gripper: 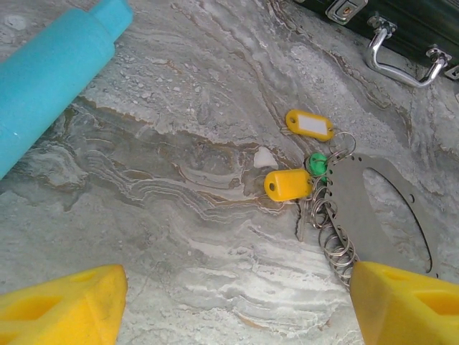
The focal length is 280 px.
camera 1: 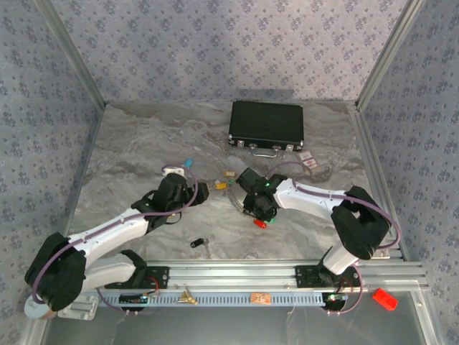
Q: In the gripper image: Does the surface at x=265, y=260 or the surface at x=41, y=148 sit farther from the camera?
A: The surface at x=265, y=260 is further.
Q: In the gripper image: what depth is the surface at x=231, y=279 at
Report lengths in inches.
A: Roughly 7.1 in from the viewpoint.
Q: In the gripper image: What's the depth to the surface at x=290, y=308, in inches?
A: I'd estimate 7.6 in.
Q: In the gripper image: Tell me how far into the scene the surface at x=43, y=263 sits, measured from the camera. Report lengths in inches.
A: That's 5.5 in.
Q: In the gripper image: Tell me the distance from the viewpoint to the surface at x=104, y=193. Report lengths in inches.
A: 6.4 in from the camera.
